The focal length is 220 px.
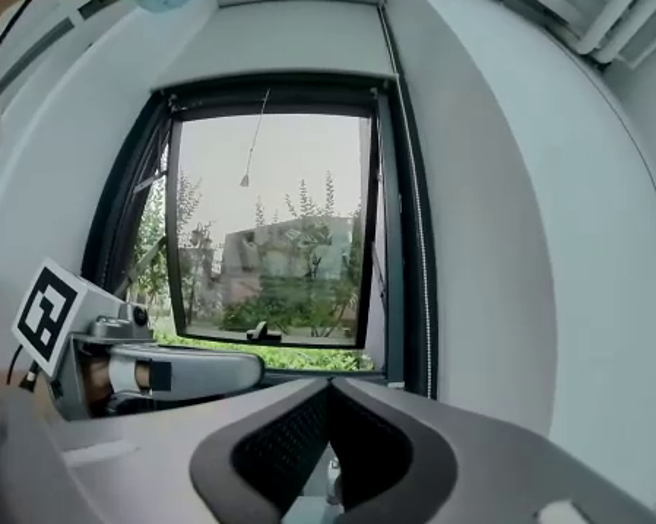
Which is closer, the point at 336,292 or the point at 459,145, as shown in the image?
the point at 459,145

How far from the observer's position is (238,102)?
22.59 inches

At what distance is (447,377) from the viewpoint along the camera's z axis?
0.301 m

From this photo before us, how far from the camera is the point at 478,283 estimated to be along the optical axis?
0.842ft

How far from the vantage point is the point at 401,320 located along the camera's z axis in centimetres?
38.9

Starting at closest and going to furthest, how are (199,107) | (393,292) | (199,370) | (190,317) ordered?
(199,370) < (393,292) < (199,107) < (190,317)

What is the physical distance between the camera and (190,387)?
11.5 centimetres

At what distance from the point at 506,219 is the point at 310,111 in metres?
0.620

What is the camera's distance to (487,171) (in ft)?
0.779

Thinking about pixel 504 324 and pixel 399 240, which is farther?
pixel 399 240

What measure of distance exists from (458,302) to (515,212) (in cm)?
16.0

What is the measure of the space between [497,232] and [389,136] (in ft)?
1.259

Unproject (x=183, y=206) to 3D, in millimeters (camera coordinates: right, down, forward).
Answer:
(-473, -186, 646)

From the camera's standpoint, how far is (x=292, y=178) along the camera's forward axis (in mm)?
645

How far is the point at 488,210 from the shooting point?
0.238 meters

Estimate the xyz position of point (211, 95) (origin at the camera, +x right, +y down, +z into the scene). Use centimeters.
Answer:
(-35.5, -50.9, 54.4)

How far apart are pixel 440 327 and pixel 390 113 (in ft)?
1.753
